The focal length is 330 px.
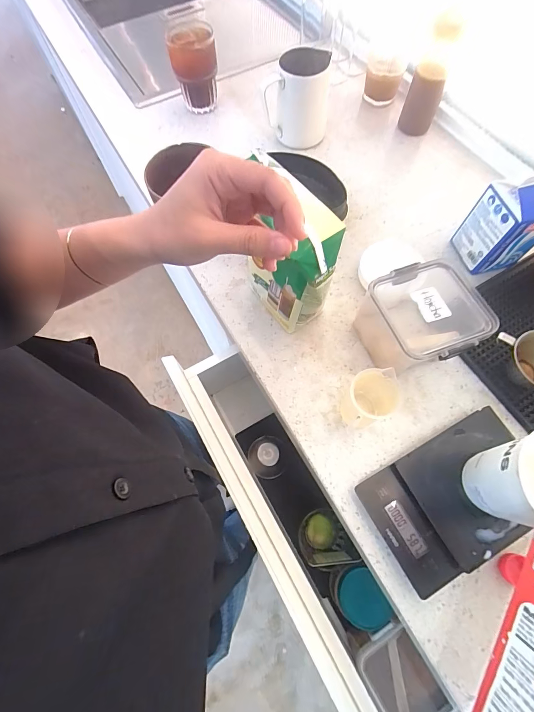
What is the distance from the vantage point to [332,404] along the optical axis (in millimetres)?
422

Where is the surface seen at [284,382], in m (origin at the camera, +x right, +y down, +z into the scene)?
(0.024, 0.034, 0.433)

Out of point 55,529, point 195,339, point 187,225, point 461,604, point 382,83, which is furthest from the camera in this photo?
point 195,339

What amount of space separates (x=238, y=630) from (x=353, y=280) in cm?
103.5

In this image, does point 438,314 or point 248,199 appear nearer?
point 248,199

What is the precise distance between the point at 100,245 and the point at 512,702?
1.282 ft

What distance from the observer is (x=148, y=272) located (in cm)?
137.4

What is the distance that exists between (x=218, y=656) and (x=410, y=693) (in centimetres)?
30.0

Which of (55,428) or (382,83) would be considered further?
(382,83)

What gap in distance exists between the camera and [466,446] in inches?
14.58

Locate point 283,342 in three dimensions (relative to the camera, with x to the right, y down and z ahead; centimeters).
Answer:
(2.2, -1.9, 45.6)

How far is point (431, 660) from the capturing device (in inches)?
12.67

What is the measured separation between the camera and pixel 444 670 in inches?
12.50

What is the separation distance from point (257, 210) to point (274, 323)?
24.4cm

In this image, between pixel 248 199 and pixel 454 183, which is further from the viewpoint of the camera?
pixel 454 183

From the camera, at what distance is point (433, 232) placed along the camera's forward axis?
0.518 m

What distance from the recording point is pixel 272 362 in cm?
44.3

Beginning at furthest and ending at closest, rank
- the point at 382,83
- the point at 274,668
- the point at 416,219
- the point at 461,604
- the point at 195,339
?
the point at 195,339, the point at 274,668, the point at 382,83, the point at 416,219, the point at 461,604

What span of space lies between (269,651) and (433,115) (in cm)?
134.1

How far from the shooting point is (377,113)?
63.1 cm

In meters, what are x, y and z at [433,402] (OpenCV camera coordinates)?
(0.213, 0.059, 0.421)

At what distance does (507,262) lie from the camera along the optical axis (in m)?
0.477

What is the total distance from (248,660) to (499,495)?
39.43 inches
